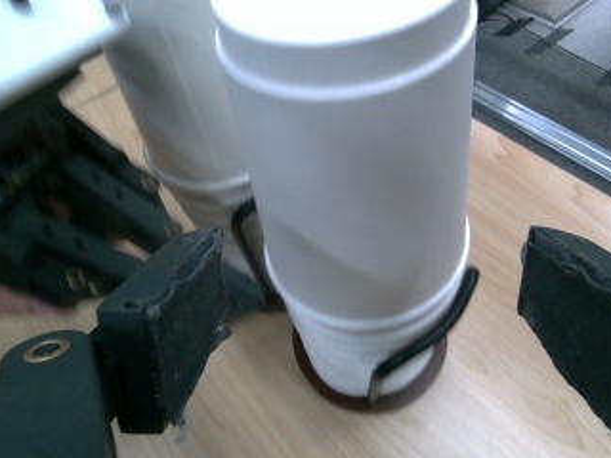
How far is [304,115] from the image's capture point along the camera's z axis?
0.10 meters

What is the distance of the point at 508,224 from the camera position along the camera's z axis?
33.0cm

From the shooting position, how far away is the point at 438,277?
0.485ft

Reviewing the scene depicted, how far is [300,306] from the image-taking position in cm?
16.6

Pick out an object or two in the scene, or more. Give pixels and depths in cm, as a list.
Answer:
- holder (417, 348): 17.4 cm

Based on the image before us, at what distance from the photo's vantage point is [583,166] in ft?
3.60

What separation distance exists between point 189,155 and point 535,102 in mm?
1345

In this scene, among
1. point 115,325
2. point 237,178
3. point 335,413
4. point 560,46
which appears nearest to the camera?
point 115,325

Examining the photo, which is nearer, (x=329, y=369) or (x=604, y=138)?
(x=329, y=369)

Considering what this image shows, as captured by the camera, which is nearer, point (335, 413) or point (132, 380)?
point (132, 380)

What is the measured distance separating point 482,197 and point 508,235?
0.04 metres

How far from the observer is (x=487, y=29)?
144.6 cm

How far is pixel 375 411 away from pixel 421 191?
20.4 cm

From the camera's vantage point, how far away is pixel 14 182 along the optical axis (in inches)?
5.57

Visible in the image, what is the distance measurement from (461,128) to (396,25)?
0.04 meters

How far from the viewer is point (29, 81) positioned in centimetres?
11.0

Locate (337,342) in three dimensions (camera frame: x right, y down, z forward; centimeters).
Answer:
(1.4, 4.9, 17.8)

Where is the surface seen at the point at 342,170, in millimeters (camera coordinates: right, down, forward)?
(10, -15, 107)
